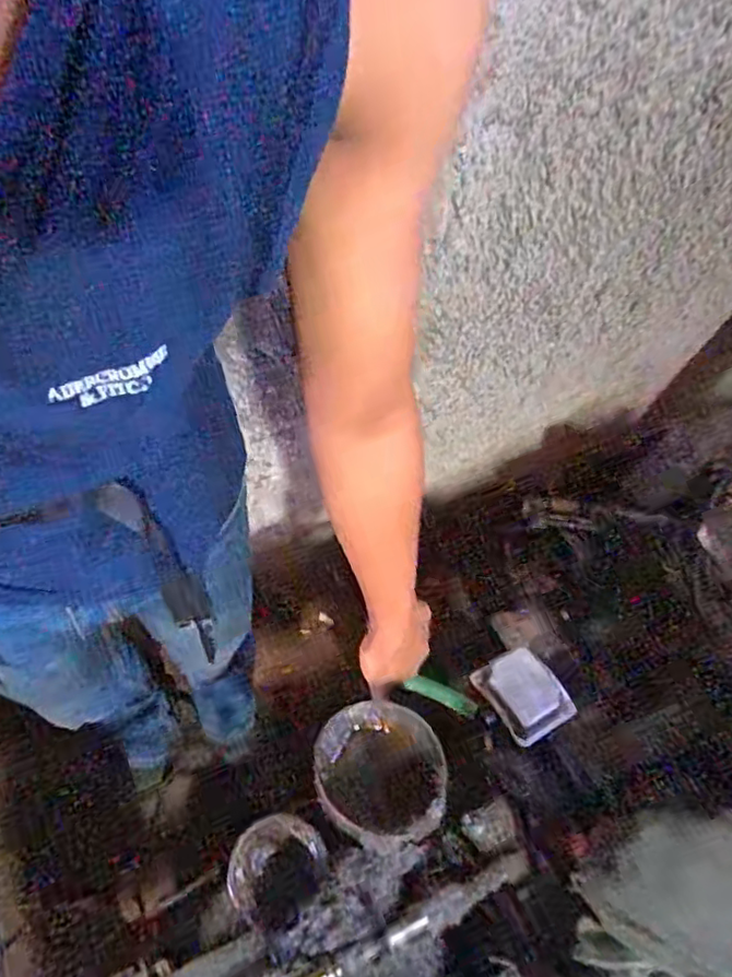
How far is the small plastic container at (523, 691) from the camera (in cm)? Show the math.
Endpoints: (496, 657), (553, 732)
Physical size ≈ 9.4 cm
Apparent size = √((553 − 496)² + (732 − 657)²) = 94 px
Focal length ≈ 650 px
Depth = focal length × physical size / apparent size = 650 × 9.4 / 94 = 65.0 cm
